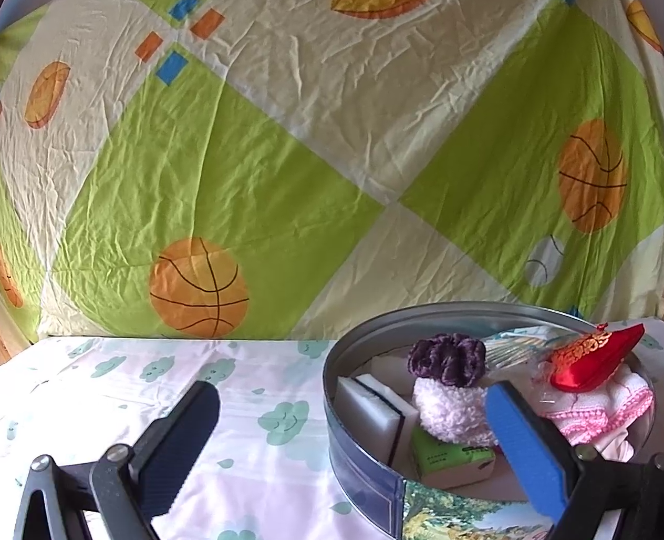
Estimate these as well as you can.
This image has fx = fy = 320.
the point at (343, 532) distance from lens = 14.7 centimetres
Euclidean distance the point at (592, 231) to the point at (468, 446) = 37.1 centimetres
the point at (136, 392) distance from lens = 31.2 centimetres
